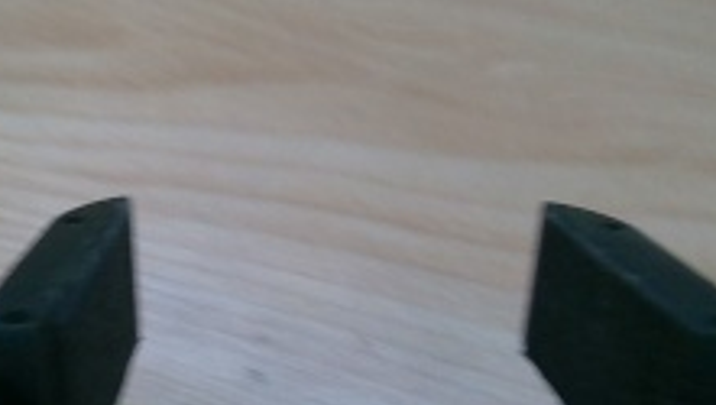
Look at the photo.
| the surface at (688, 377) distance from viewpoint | 7.3cm |
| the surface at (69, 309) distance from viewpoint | 7.1cm |
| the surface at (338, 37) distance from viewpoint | 20.7cm |
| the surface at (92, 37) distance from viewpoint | 19.7cm |
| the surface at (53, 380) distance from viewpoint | 6.7cm |
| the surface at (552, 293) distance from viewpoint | 9.8cm |
